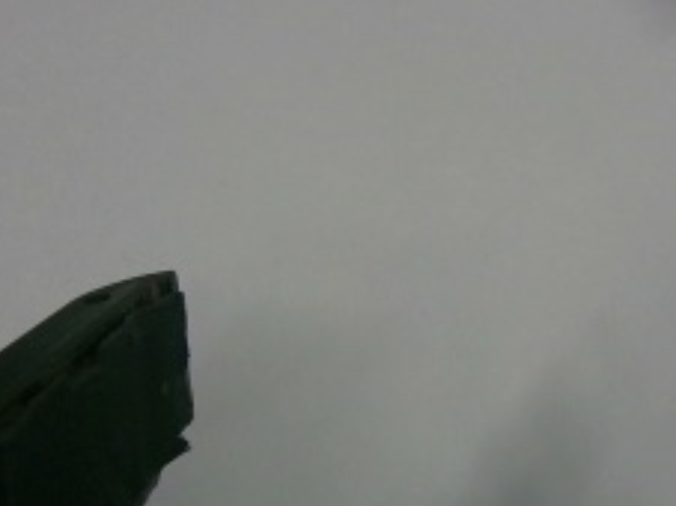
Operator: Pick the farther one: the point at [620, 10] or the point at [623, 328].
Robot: point at [620, 10]
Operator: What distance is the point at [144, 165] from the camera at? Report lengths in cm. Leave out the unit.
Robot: 20.8
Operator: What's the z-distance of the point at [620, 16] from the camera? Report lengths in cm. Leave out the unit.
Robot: 30.9
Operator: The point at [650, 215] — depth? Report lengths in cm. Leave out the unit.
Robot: 22.0
